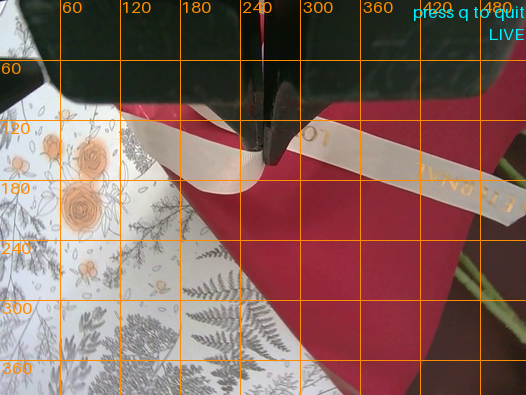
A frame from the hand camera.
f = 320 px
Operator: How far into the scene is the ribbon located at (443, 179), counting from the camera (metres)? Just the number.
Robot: 0.187
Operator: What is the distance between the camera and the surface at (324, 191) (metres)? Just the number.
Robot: 0.197
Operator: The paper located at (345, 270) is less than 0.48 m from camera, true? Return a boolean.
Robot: True
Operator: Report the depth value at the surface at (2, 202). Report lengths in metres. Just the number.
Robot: 0.280
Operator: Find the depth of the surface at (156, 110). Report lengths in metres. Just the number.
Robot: 0.190
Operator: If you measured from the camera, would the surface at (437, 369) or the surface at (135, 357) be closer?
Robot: surface at (437, 369)
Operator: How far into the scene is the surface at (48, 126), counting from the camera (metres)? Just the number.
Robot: 0.265
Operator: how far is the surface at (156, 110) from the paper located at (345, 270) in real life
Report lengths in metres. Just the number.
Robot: 0.148
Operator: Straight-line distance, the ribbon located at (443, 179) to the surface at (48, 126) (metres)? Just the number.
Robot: 0.299
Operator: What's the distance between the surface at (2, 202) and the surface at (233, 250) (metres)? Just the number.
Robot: 0.223
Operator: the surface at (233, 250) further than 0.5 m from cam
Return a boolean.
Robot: False
